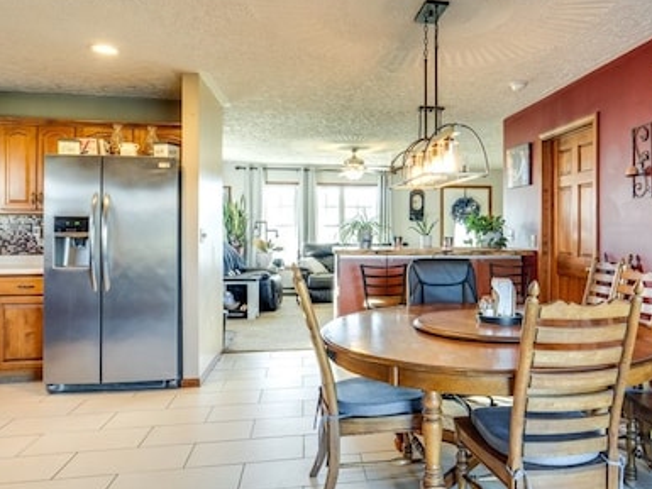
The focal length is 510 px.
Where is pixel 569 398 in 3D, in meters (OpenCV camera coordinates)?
(0.80, 0.50, 1.58)

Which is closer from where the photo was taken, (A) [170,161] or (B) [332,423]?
(B) [332,423]

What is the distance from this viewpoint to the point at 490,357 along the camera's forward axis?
5.93ft

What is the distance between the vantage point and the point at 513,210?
5.16 m

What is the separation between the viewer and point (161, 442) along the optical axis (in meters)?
3.15

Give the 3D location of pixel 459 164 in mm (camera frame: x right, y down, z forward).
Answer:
(816, -482, 2995)

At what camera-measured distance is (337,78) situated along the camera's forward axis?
4143 mm

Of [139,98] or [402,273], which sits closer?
[402,273]

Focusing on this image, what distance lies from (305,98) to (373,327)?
3.02m

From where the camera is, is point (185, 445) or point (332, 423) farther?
point (185, 445)

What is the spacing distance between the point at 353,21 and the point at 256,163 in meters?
6.85

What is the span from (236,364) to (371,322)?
2580 mm

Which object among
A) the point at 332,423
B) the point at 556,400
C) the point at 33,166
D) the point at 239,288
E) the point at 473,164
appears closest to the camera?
the point at 556,400

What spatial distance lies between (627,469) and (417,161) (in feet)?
7.02

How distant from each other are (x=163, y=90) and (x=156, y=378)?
8.01ft

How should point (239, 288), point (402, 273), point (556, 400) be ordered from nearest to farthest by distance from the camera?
point (556, 400) → point (402, 273) → point (239, 288)

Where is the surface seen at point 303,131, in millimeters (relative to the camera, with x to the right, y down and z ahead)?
(-238, -1418, 6461)

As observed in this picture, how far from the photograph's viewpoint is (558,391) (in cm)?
156

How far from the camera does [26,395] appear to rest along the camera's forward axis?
13.9 feet

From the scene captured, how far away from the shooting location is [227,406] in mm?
3704

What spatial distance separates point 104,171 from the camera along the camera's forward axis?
4.14m

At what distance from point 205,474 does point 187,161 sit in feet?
8.00

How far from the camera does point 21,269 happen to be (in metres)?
4.59
